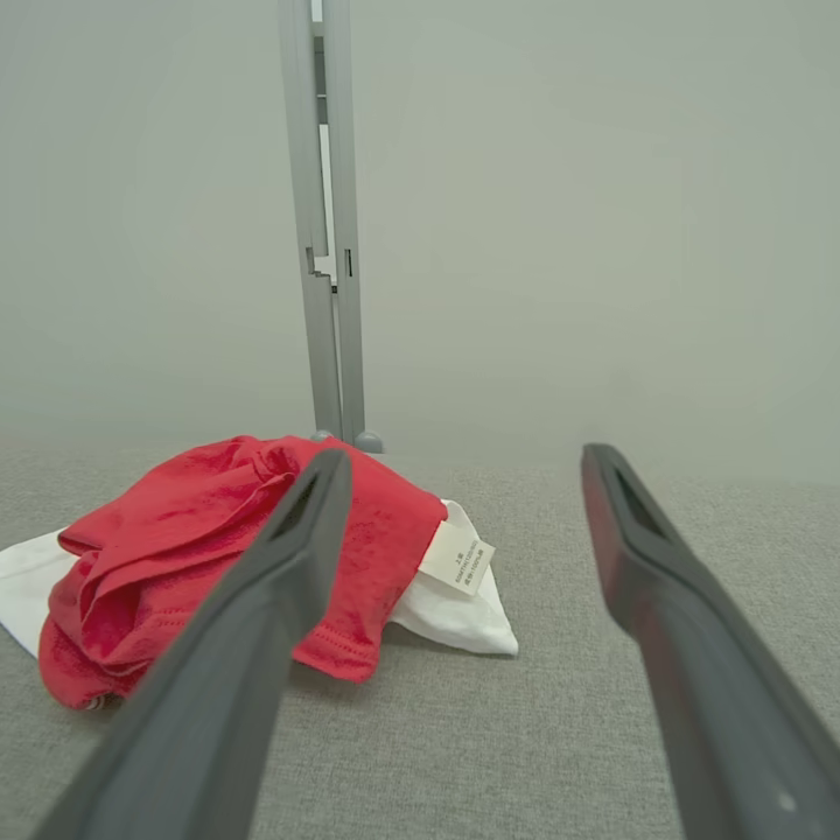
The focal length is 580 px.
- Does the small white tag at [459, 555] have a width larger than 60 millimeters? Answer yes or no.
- No
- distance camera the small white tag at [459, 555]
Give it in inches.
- 11.0 inches
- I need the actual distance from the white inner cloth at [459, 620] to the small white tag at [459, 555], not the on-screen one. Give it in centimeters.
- 3.1 centimeters
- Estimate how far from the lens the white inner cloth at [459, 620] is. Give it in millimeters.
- 279 millimeters
